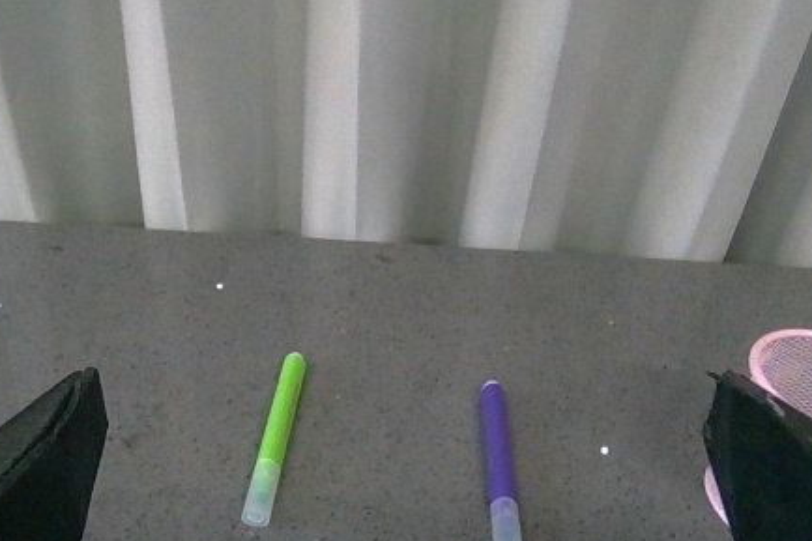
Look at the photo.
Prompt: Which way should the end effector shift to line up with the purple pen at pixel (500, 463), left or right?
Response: right

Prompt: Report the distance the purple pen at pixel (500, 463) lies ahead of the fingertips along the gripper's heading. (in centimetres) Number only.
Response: 24.2

